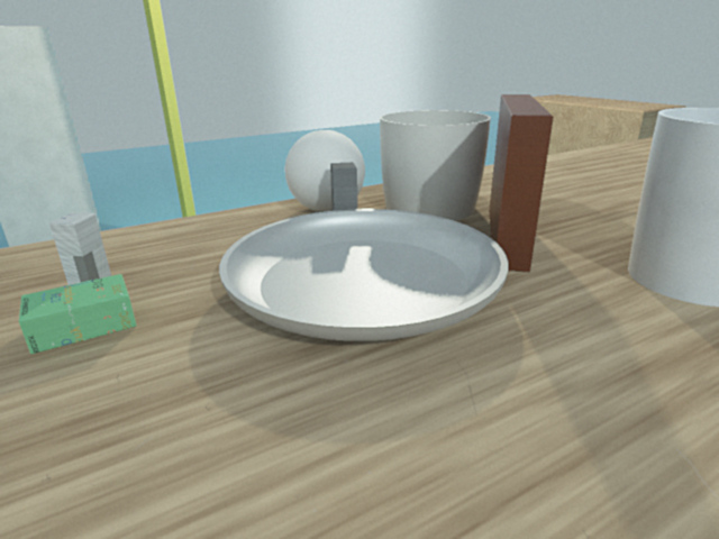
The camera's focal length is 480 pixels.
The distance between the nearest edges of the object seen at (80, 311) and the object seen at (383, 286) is 49 millimetres.
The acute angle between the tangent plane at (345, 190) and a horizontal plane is 90 degrees.
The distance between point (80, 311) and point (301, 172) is 211 millimetres.
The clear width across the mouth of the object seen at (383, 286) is 166 millimetres.
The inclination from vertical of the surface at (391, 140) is 1 degree.
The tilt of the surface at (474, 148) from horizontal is 88 degrees.
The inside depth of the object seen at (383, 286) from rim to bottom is 18 millimetres.
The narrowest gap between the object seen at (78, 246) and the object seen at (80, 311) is 6 millimetres.
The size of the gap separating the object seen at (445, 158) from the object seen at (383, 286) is 42 millimetres.
